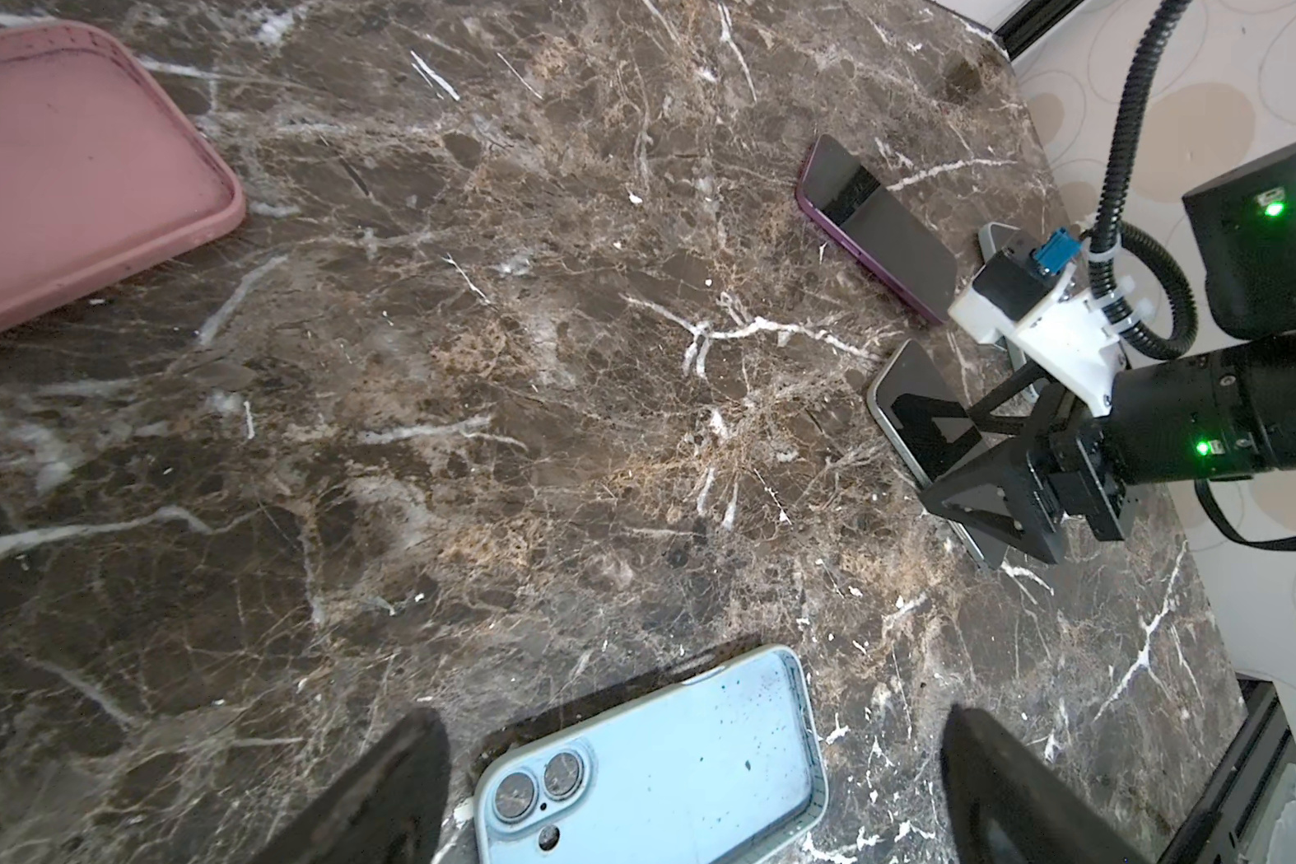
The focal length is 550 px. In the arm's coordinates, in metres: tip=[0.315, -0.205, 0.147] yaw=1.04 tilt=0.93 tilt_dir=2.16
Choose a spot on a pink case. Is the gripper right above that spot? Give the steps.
Pink case: pixel (70, 179)
Spot straight below the gripper: (503, 693)
Offset right in the image ≈ -0.152 m
Offset up in the image ≈ 0.148 m
Image right, in the arm's axes = (cos(yaw), sin(yaw)) = (cos(1.04), sin(1.04)) = (0.506, 0.862)
Image up, in the arm's axes = (-sin(yaw), cos(yaw)) = (-0.862, 0.506)
Move = offset right × image right + offset up × image up = -0.152 × (0.506, 0.862) + 0.148 × (-0.862, 0.506) = (-0.204, -0.056) m
Goal = tip + move = (0.315, -0.205) + (-0.204, -0.056) = (0.111, -0.261) m
Distance to move = √((-0.204)² + (-0.056)²) = 0.212 m
Lined up (within 0.02 m)? 0.212 ≥ 0.02, so no
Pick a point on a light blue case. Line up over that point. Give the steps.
Light blue case: pixel (701, 786)
Spot straight below the gripper: (503, 693)
Offset right in the image ≈ 0.085 m
Offset up in the image ≈ -0.037 m
Image right, in the arm's axes = (cos(yaw), sin(yaw)) = (cos(1.04), sin(1.04)) = (0.506, 0.862)
Image up, in the arm's axes = (-sin(yaw), cos(yaw)) = (-0.862, 0.506)
Move = offset right × image right + offset up × image up = 0.085 × (0.506, 0.862) + (-0.037) × (-0.862, 0.506) = (0.075, 0.055) m
Goal = tip + move = (0.315, -0.205) + (0.075, 0.055) = (0.390, -0.150) m
Distance to move = √(0.075² + 0.055²) = 0.093 m
Lined up already (within 0.02 m)? 0.093 ≥ 0.02, so no
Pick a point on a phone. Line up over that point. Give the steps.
Phone: pixel (844, 196)
Spot straight below the gripper: (503, 693)
Offset right in the image ≈ 0.193 m
Offset up in the image ≈ 0.285 m
Image right, in the arm's axes = (cos(yaw), sin(yaw)) = (cos(1.04), sin(1.04)) = (0.506, 0.862)
Image up, in the arm's axes = (-sin(yaw), cos(yaw)) = (-0.862, 0.506)
Move = offset right × image right + offset up × image up = 0.193 × (0.506, 0.862) + 0.285 × (-0.862, 0.506) = (-0.148, 0.311) m
Goal = tip + move = (0.315, -0.205) + (-0.148, 0.311) = (0.167, 0.106) m
Distance to move = √((-0.148)² + 0.311²) = 0.344 m
Lined up already (within 0.02 m)? 0.344 ≥ 0.02, so no
